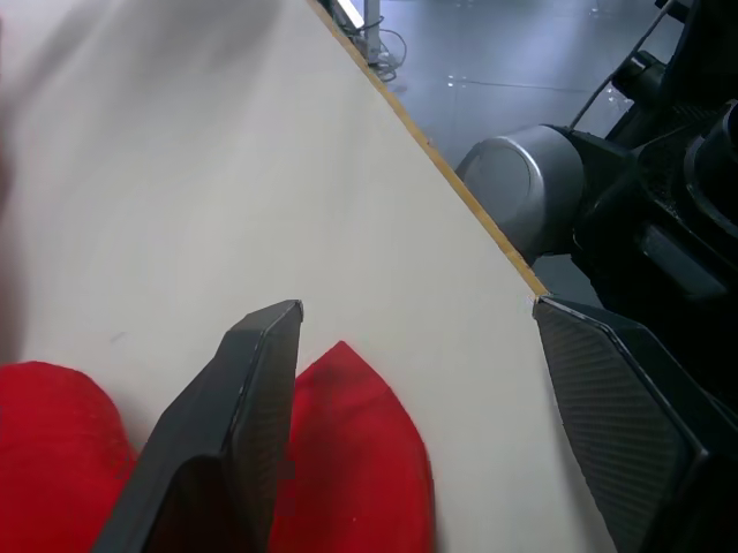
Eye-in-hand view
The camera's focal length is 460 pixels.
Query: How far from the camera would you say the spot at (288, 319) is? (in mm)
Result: 83 millimetres
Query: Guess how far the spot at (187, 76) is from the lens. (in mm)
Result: 201 millimetres
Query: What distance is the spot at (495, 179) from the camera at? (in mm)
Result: 303 millimetres
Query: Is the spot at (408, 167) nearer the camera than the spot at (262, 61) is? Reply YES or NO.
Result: YES
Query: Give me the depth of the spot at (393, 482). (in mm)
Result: 93 millimetres
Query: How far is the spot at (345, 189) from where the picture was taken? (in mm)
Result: 152 millimetres
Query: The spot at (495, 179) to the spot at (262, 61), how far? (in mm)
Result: 169 millimetres
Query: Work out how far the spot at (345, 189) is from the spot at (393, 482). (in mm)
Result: 94 millimetres
